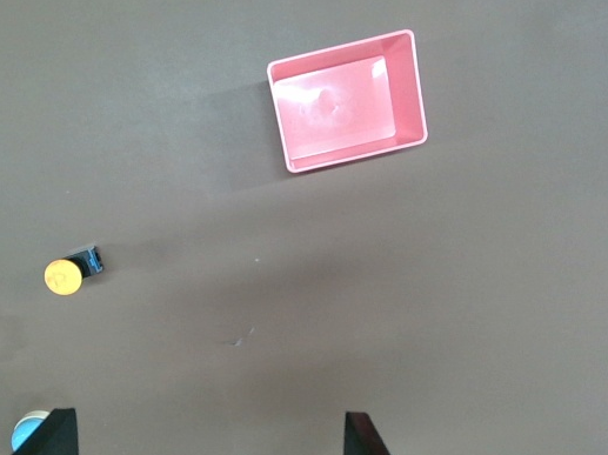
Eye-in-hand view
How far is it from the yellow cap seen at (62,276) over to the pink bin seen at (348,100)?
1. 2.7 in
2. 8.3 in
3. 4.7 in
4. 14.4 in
4.
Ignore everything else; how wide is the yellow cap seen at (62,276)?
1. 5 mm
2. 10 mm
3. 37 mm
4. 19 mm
3.
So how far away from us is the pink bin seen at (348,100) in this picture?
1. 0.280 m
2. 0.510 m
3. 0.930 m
2.
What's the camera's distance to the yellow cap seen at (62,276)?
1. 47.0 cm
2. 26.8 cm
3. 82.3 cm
1.
